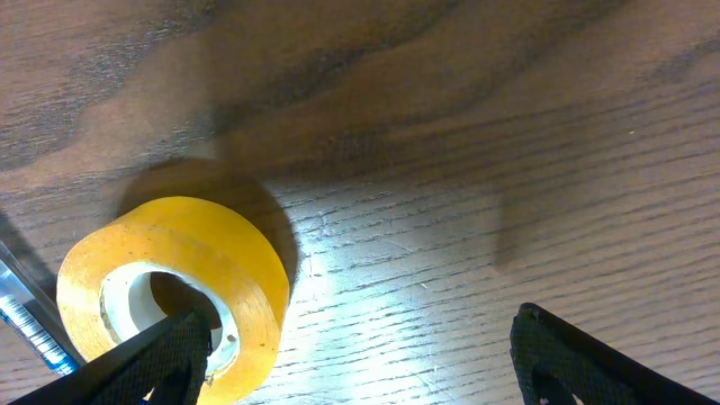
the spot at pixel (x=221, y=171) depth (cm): 9.5
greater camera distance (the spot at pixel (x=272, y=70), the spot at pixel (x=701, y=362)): spot at pixel (x=701, y=362)
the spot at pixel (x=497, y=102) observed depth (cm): 9.0
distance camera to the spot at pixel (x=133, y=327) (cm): 9.1
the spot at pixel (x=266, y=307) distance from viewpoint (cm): 8.6
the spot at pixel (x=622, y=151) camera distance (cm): 9.5
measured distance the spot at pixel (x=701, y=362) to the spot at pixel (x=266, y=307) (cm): 14.2
